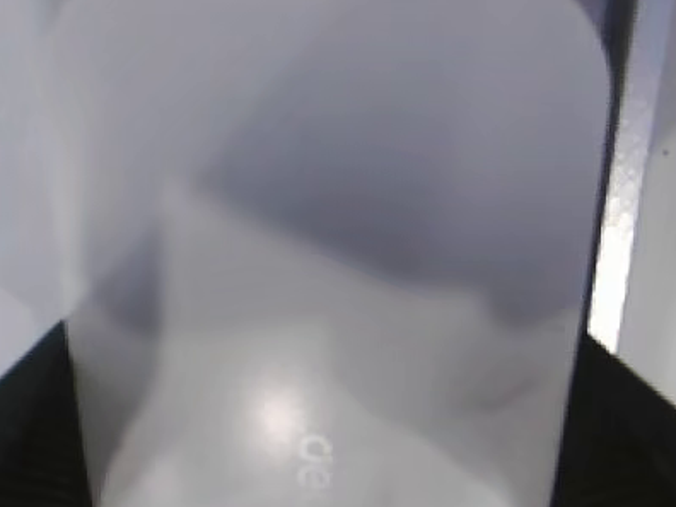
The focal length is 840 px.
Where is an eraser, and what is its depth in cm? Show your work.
Pixel: (328, 280)
Edges: (87, 290), (584, 290)
Size in pixels = 584 − 87 = 497 px
True size ≈ 5.9 cm
Distance = focal length × true size ÷ size in pixels = 840 × 5.9 ÷ 497 = 10.0 cm
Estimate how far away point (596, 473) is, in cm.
9.5
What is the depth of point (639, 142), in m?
0.131
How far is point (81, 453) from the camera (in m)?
0.107
